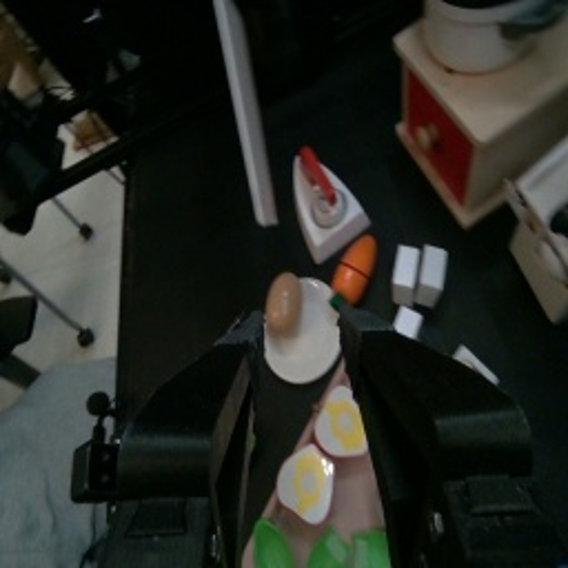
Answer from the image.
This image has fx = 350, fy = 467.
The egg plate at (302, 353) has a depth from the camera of 40.7 centimeters.
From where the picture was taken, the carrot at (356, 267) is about 39.3 centimeters away.
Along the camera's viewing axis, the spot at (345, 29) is 57.5 centimeters out.
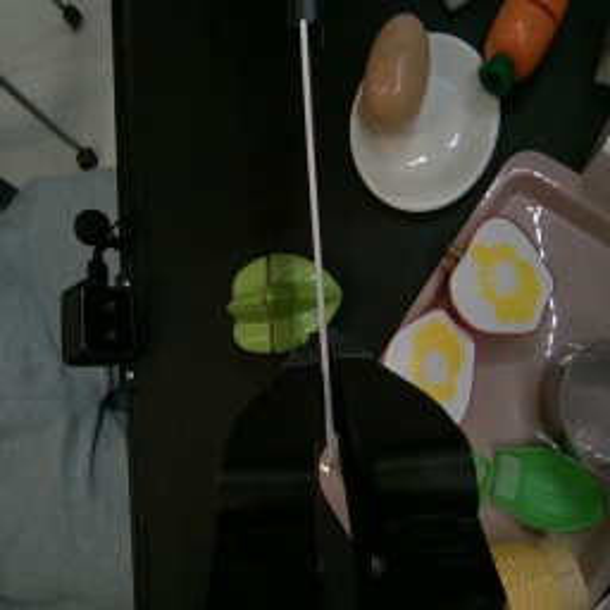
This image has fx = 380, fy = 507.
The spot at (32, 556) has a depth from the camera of 51.7 centimeters.
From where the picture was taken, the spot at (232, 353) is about 29.2 centimeters away.
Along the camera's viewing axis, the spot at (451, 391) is 22.2 centimeters out.
